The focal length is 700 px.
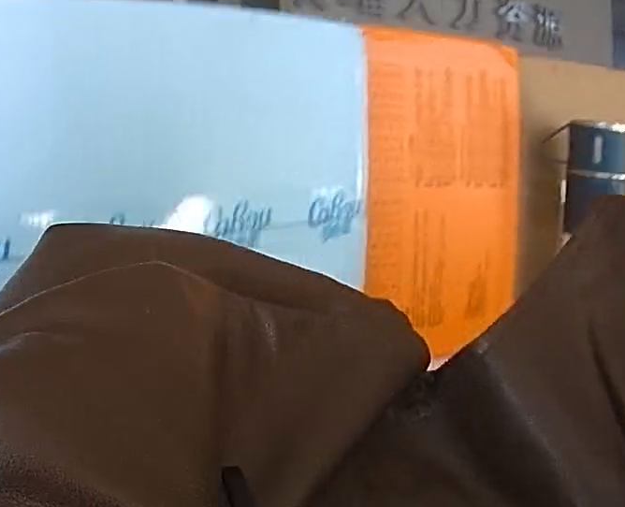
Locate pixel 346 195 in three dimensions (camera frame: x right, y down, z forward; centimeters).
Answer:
(2.5, -4.1, 49.6)

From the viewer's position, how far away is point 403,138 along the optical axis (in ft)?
1.91

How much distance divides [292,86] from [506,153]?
260mm

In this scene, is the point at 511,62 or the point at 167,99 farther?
the point at 511,62

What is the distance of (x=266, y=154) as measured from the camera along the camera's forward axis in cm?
43.9

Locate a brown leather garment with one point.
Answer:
(174, 383)

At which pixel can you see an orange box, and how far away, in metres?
[441,177], 0.601 metres

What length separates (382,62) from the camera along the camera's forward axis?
56.2 cm

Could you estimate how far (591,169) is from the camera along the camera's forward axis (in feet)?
1.94

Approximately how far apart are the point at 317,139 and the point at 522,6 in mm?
5585

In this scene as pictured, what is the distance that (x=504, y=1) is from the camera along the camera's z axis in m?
5.28

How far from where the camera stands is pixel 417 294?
609mm

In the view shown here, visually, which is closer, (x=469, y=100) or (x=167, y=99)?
(x=167, y=99)

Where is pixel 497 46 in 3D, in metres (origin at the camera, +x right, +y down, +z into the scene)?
(0.173, -0.188, 0.604)

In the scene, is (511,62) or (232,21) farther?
(511,62)

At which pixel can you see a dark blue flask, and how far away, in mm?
(600, 167), 586 mm

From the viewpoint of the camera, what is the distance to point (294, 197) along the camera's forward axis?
18.15 inches

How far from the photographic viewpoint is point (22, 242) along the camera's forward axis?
0.34m

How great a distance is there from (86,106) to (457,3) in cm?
518.3

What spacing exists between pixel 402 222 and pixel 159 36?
28.6 centimetres
